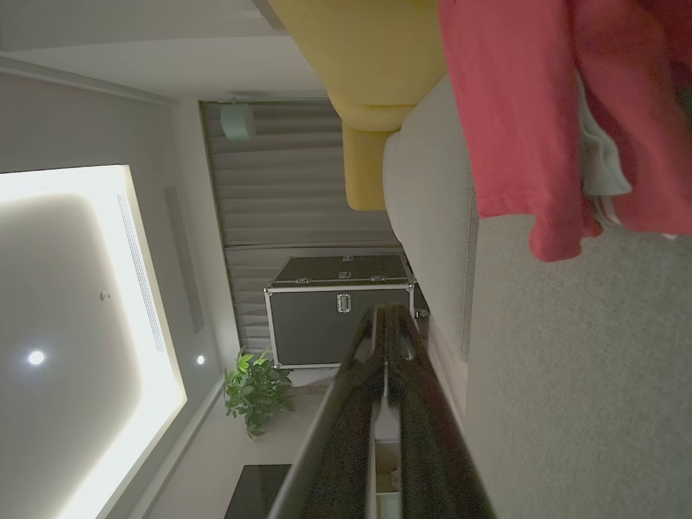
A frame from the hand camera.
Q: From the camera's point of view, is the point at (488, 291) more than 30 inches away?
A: no
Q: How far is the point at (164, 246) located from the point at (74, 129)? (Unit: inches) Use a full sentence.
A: The distance of the point at (164, 246) from the point at (74, 129) is about 47.4 inches.
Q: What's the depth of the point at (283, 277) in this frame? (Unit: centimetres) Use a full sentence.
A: Relative to the camera, the point at (283, 277) sits at a depth of 304.5 centimetres.
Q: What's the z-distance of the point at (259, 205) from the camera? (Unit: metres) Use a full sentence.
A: Measured from the camera, the point at (259, 205) is 3.803 metres away.
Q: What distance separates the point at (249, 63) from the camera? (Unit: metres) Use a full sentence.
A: From the lens, the point at (249, 63) is about 2.119 metres away.
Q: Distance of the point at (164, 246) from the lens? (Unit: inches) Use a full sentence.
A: The z-distance from the camera to the point at (164, 246) is 135.4 inches.
